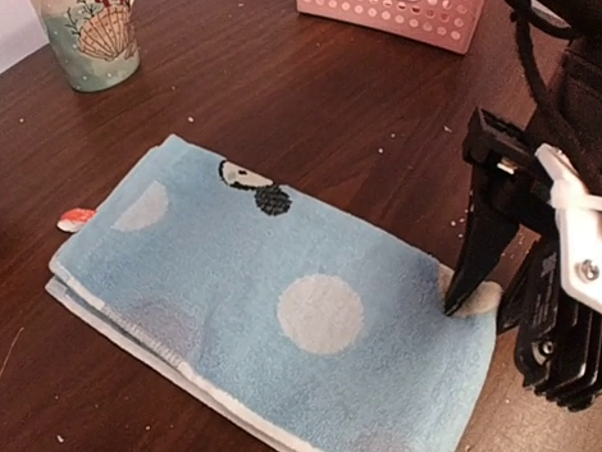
Q: Depth reading at point (97, 119), in centimetres? A rough figure will do. Format: JSON
A: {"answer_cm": 34}
Q: What's the z-distance of point (300, 80) from the camera, in centimetres? A rough figure will do. Format: JSON
A: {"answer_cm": 37}
Q: When you look at this photo, can you tell me which of the two, point (123, 341) or point (276, 197), is positioned farther away from the camera that took it? Format: JSON
A: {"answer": "point (276, 197)"}
Q: am i right that point (199, 412) is further from camera than point (592, 287)
Format: JSON
A: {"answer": true}
